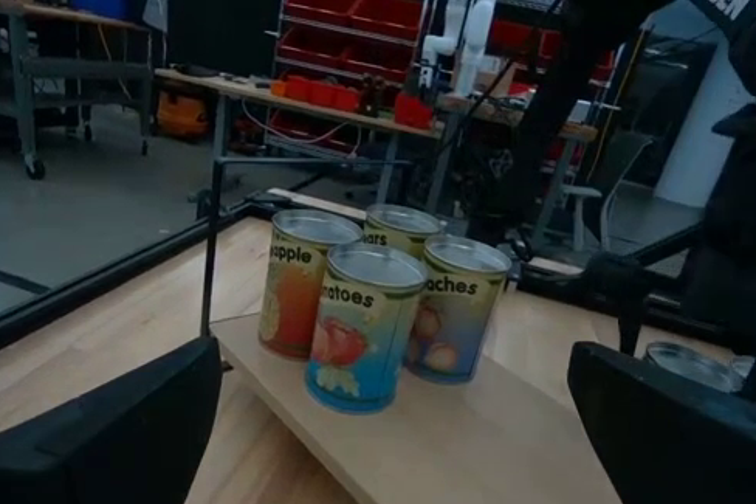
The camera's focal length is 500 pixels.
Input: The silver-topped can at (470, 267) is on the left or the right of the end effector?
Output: right
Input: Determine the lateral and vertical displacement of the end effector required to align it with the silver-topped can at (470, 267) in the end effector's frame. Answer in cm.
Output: 6.6 to the right; 5.8 down
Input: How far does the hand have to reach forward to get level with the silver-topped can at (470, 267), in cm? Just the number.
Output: 24.2
